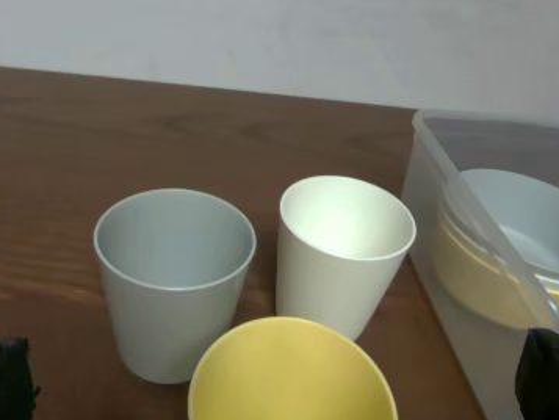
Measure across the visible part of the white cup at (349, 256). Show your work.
Actual size ≈ 6.4 cm
Endpoints: (280, 234), (395, 272)
Apparent size = sqrt((395 - 280)^2 + (272 - 234)^2) = 121 px
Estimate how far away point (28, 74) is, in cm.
57.2
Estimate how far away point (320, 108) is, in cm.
60.0
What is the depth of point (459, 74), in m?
0.601
